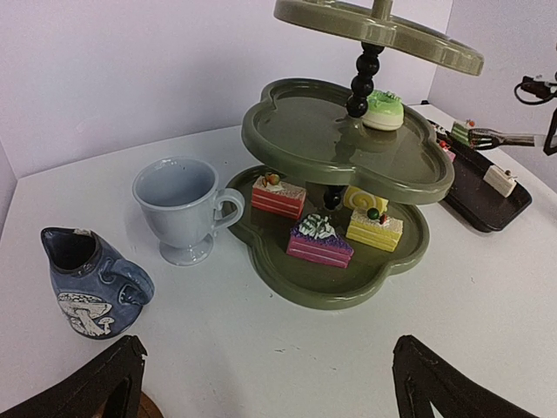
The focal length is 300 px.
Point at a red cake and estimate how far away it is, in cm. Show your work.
Pixel: (278, 196)
Edge pixels: (253, 187), (304, 202)
Span in the image = sqrt((304 - 253)**2 + (202 - 187)**2) = 53 px
Real span ~ 6.6 cm
Depth = focal length * real span / span in the image = 300 * 6.6 / 53 = 37.4 cm
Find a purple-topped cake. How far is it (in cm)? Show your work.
Pixel: (321, 241)
Edge pixels: (290, 232), (350, 246)
Span in the image = sqrt((350 - 290)**2 + (246 - 232)**2) = 62 px
Real span ~ 6.8 cm
Depth = focal length * real span / span in the image = 300 * 6.8 / 62 = 32.9 cm
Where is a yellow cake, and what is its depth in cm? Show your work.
Pixel: (374, 228)
Edge pixels: (369, 246), (378, 219)
Span in the image = sqrt((378 - 369)**2 + (246 - 219)**2) = 28 px
Real span ~ 3.4 cm
Depth = focal length * real span / span in the image = 300 * 3.4 / 28 = 36.4 cm
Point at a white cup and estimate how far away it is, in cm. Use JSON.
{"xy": [181, 208], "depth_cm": 25.2}
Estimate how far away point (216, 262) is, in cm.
32.5
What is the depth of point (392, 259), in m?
0.329
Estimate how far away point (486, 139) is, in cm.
44.1
